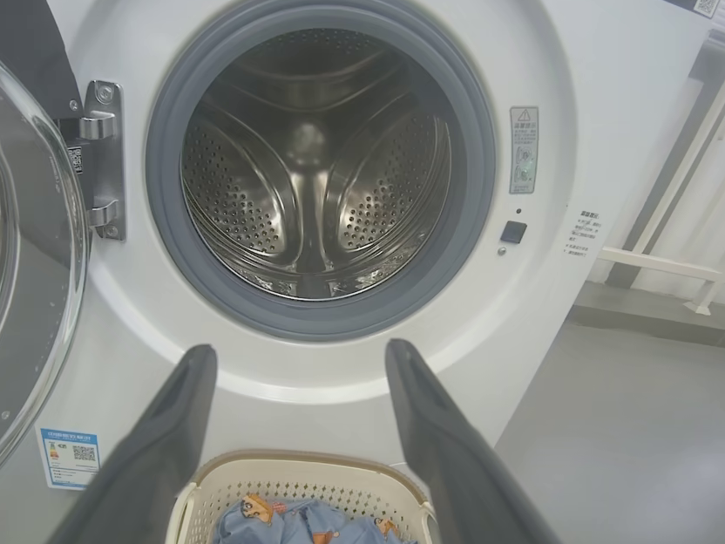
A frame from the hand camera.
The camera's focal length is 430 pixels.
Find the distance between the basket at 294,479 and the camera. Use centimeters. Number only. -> 53.2
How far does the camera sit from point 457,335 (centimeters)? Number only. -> 49.8
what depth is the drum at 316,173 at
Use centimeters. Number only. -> 68.8
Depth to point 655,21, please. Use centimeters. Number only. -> 35.6
